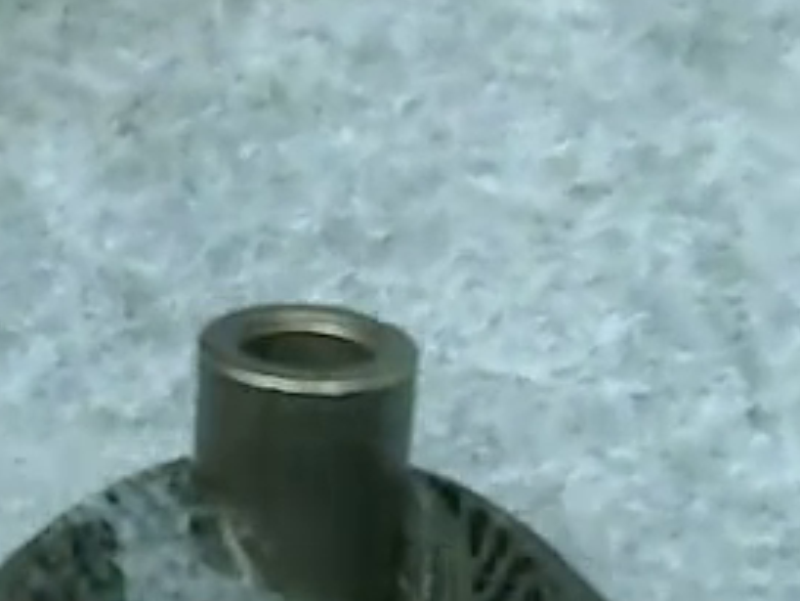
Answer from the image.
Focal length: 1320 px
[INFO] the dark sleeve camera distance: 4.0 inches
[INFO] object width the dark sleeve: 0.7 inches
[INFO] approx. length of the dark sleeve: 1.0 inches
